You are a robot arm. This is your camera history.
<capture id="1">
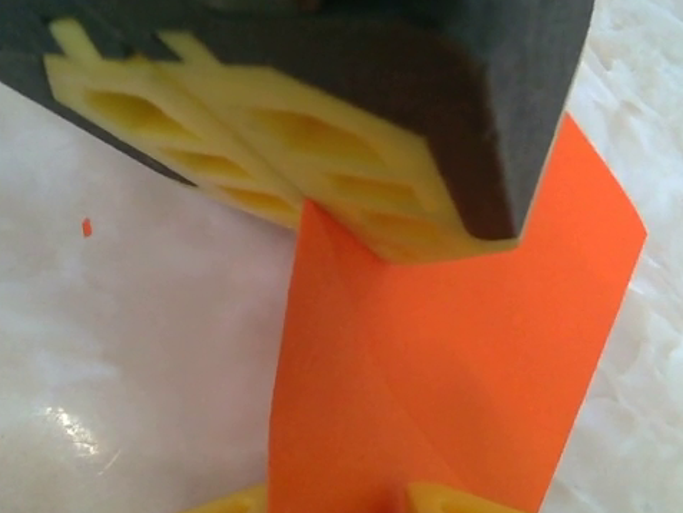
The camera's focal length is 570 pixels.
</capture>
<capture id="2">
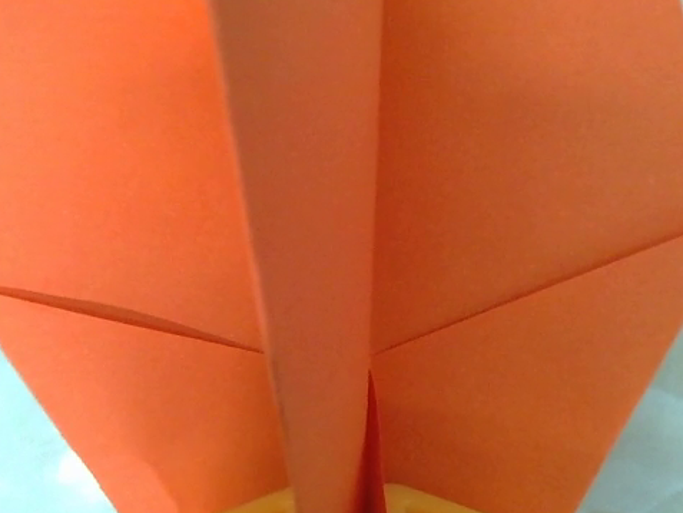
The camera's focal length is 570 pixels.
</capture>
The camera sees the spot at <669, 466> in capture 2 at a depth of 88 mm.
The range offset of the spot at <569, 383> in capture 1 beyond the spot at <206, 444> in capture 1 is 30 mm.
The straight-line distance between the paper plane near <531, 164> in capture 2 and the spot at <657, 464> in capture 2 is 53 mm.
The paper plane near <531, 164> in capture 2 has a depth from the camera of 80 mm.
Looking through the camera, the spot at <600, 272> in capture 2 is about 81 mm away.
